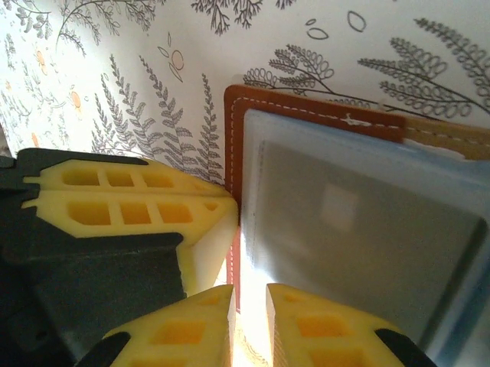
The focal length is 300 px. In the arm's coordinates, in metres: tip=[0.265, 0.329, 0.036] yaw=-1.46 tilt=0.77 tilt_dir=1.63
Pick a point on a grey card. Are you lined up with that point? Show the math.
Grey card: pixel (360, 228)
Spot straight below the gripper: (279, 273)
Error right in the image ≈ 0.025 m
Error up in the image ≈ 0.028 m
Image right, in the arm's axes = (cos(yaw), sin(yaw)) = (cos(-1.46), sin(-1.46)) = (0.111, -0.994)
Image up, in the arm's axes = (-sin(yaw), cos(yaw)) = (0.994, 0.111)
Move = error right × image right + error up × image up = 0.025 × (0.111, -0.994) + 0.028 × (0.994, 0.111) = (0.031, -0.022) m
New position = tip + move = (0.265, 0.329) + (0.031, -0.022) = (0.296, 0.307) m
Distance to move = √(0.031² + (-0.022)²) = 0.038 m
Lined up (within 0.02 m)? 0.038 ≥ 0.02, so no
